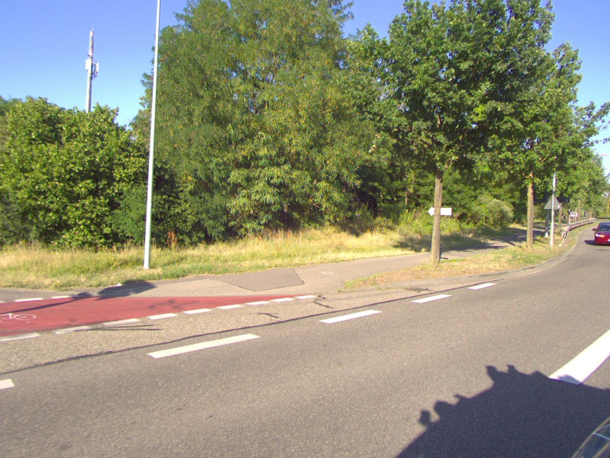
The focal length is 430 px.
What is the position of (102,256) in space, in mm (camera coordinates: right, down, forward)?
(-6526, 848, 13182)

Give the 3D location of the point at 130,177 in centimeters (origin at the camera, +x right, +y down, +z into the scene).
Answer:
(-661, -188, 1552)

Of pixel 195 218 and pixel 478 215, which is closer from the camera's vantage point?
pixel 195 218

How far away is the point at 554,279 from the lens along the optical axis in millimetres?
12501

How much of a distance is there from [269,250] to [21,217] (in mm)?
8741

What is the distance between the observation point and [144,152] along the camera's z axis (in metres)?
18.9

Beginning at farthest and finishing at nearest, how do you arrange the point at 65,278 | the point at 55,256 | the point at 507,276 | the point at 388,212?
the point at 388,212
the point at 507,276
the point at 55,256
the point at 65,278

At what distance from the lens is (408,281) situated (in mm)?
11461

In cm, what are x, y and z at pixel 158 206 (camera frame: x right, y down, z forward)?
(-591, -88, 1673)

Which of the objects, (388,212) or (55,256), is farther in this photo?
(388,212)

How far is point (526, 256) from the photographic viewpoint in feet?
55.9

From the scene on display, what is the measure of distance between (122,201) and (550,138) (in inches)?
757

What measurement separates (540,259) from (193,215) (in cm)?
1372

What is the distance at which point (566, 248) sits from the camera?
22.4 meters

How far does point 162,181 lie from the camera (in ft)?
58.7

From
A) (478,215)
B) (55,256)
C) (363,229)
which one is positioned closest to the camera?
(55,256)

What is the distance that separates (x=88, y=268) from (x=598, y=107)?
21126 millimetres

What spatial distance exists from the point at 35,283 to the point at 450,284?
10.6m

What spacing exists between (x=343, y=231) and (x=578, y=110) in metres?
12.8

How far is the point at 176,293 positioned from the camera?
31.2ft

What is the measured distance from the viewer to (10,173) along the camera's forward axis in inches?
547

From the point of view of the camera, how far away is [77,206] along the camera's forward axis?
47.7 feet
